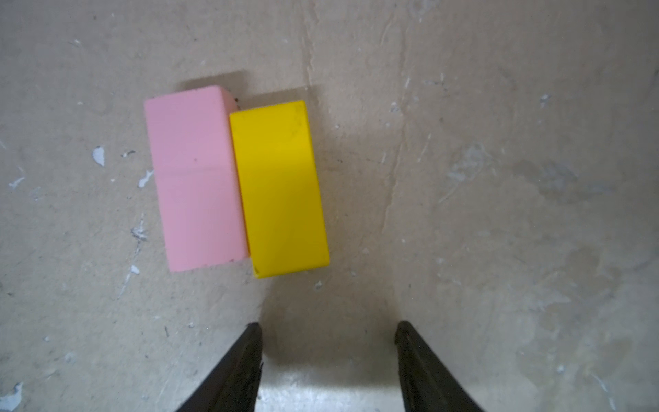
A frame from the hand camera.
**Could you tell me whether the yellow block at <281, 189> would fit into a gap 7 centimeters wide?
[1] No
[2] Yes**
[2]

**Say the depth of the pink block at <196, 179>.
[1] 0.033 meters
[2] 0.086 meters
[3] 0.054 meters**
[2]

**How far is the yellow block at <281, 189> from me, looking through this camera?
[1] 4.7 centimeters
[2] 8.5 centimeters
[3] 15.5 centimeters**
[2]

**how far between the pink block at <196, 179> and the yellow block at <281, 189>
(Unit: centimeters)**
3.2 centimeters

